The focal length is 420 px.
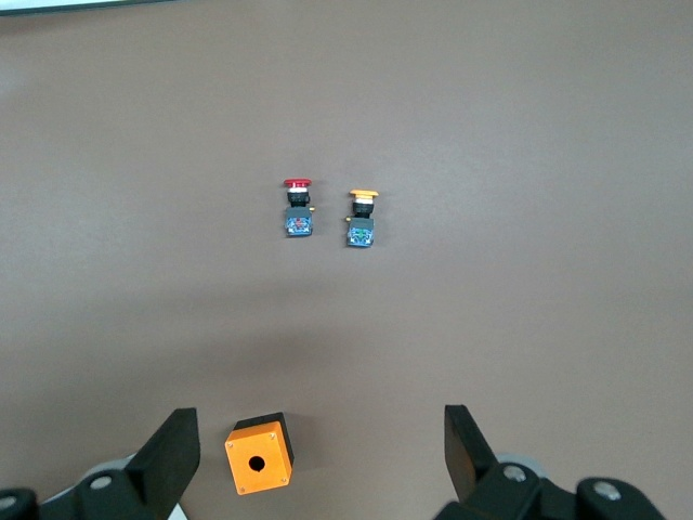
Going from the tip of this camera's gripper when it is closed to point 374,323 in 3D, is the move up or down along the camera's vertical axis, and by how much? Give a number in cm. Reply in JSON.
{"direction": "down", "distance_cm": 2.9}

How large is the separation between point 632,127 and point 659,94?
5.7 cm

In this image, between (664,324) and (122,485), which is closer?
(122,485)

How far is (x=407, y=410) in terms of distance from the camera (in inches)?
24.27

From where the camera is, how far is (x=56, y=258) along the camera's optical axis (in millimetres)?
597

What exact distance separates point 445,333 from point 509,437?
0.611 ft

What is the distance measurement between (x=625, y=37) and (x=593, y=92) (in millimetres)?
85

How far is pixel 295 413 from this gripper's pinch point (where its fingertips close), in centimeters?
48.6

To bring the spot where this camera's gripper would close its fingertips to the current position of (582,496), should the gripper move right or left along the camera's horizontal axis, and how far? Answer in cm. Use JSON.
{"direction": "right", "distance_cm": 6.4}

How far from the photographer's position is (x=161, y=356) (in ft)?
1.998

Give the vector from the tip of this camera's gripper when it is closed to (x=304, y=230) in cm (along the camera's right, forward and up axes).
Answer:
(-5.0, 40.9, 10.3)

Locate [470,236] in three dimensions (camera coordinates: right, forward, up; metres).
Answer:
(0.173, 0.599, 0.036)

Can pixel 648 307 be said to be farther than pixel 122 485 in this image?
Yes

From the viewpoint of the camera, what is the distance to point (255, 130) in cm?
58.7

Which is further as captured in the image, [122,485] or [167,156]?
[167,156]

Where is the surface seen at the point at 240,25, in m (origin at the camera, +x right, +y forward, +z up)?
(-0.150, 0.576, 0.327)

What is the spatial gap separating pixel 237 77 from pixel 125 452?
0.571m

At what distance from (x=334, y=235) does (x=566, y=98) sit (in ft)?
1.248

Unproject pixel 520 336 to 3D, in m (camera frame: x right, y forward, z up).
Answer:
(0.250, 0.609, -0.109)

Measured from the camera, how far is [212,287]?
1.976 feet

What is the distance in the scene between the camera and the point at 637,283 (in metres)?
0.603

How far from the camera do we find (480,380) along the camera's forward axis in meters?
0.613

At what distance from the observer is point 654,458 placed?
2.038ft

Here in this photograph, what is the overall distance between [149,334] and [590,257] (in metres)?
0.648

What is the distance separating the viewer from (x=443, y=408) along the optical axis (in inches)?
24.27
